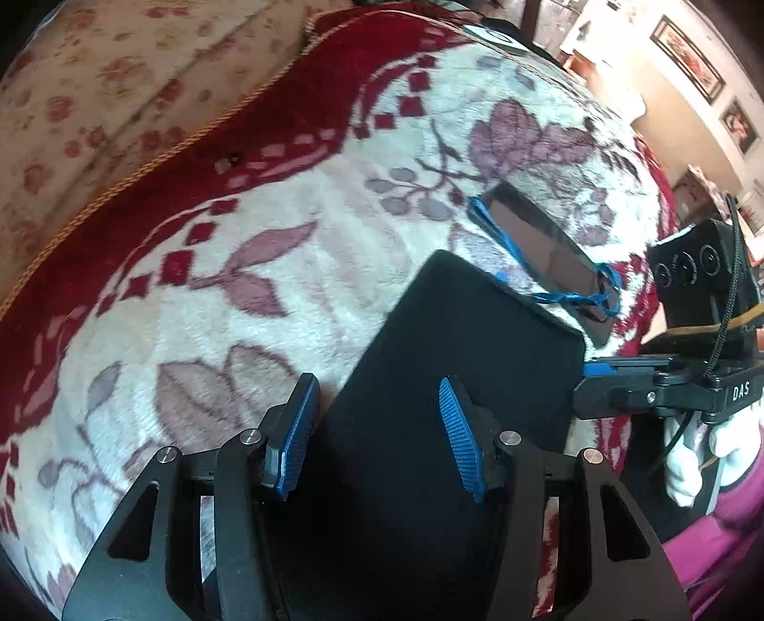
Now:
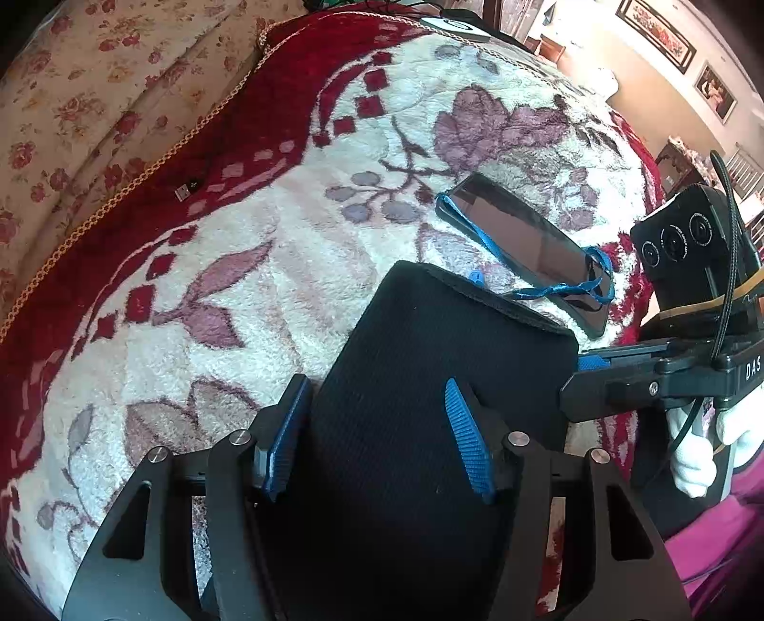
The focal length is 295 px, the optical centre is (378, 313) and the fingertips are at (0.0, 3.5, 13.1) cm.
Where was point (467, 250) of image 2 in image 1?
[493, 252]
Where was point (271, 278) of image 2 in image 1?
[315, 256]
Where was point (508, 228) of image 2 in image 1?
[529, 237]
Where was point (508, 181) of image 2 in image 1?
[533, 193]
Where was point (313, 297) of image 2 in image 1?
[354, 277]
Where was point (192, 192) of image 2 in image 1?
[233, 166]
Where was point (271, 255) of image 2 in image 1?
[315, 234]
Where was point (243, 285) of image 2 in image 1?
[287, 259]
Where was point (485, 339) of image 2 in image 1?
[507, 332]
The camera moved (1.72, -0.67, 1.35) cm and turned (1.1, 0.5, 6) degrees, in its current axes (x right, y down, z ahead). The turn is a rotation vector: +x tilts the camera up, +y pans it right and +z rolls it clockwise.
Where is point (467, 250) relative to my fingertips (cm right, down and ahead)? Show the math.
Same point in image 1: (493, 252)
Lens distortion: too large to triangulate
Estimated depth ≈ 18.6 cm
Right of the camera ≈ 5.9 cm
Down from the camera ≈ -4.1 cm
Offset = (right, down, depth) − fingertips = (5.9, -4.1, 18.6) − (0.0, 3.5, 13.1) = (5.9, -7.6, 5.5) cm
Between the fingers? no
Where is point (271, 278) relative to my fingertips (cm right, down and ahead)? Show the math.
Same point in image 1: (315, 256)
Lens distortion: too large to triangulate
Estimated depth ≈ 15.4 cm
Right of the camera ≈ -5.9 cm
Down from the camera ≈ -1.9 cm
Offset = (right, down, depth) − fingertips = (-5.9, -1.9, 15.4) − (0.0, 3.5, 13.1) = (-5.9, -5.4, 2.3) cm
Between the fingers? no
